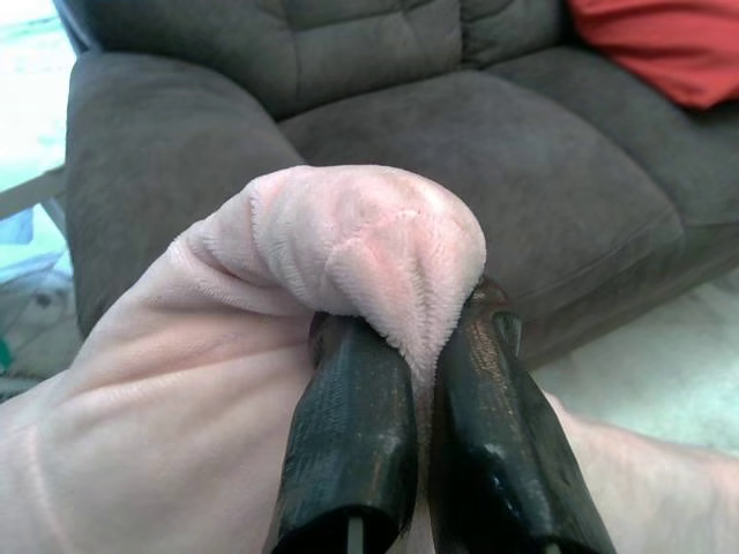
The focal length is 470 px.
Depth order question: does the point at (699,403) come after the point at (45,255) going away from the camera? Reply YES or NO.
NO

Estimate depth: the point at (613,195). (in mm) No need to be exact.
651 millimeters

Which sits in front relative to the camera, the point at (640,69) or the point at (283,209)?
The point at (283,209)

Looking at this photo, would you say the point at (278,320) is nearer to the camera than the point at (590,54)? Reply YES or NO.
YES

